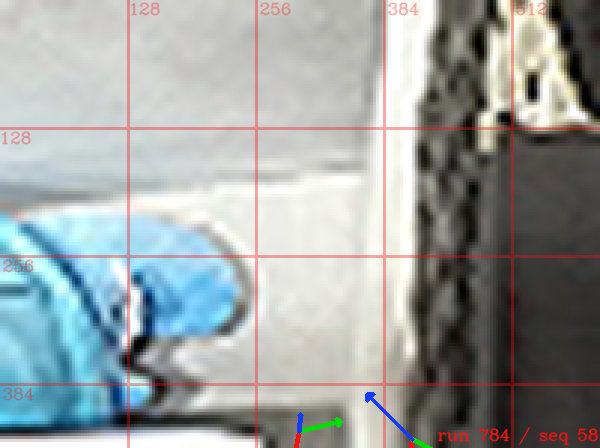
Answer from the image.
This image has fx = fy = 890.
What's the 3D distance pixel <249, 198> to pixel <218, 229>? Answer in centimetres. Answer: 1.5 cm
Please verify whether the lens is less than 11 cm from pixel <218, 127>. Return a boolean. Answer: false
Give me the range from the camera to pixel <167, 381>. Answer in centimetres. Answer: 30.8 cm
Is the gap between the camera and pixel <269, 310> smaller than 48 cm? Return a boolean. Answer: true
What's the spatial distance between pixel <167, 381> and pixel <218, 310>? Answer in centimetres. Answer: 3.2 cm
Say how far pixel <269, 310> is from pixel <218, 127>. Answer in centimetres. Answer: 6.5 cm
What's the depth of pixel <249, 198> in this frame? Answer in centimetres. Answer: 30.6 cm
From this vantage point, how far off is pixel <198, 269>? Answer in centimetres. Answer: 29.7 cm
